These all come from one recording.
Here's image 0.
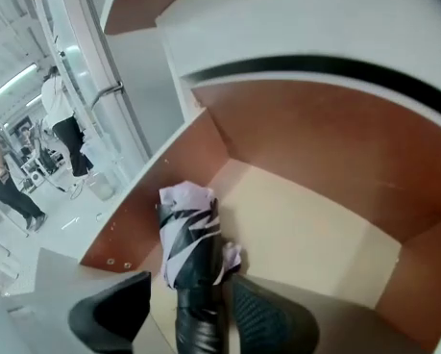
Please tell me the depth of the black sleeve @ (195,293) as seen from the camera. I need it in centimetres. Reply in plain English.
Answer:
Looks like 9.5 centimeters.
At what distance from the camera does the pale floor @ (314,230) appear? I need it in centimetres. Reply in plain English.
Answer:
Depth: 14.5 centimeters.
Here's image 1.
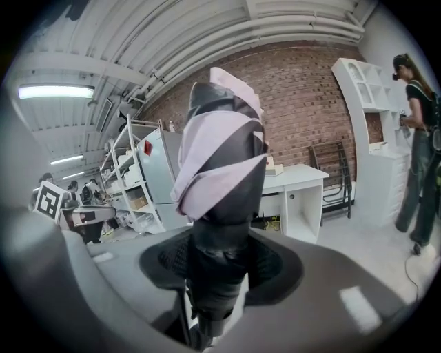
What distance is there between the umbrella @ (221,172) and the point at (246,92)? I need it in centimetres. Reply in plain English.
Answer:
They're about 7.7 centimeters apart.
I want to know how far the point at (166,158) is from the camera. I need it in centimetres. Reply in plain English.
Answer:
It's roughly 100.6 centimeters from the lens.
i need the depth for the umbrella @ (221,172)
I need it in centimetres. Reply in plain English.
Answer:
It's about 6.4 centimeters away.
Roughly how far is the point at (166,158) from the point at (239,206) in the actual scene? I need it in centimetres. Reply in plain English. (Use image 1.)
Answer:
That's roughly 112.7 centimeters.
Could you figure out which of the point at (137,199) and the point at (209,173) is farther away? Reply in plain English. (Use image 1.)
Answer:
the point at (137,199)
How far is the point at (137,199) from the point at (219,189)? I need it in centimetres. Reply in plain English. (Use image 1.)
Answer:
About 204.3 centimeters.
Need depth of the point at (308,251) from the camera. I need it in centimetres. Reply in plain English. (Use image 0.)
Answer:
About 13.4 centimeters from the camera.
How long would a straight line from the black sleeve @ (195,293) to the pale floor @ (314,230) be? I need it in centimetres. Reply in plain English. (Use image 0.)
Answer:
Somewhere around 14.0 centimeters.
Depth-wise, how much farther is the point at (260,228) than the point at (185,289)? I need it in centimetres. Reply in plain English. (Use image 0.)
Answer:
Around 6.9 centimeters, I think.
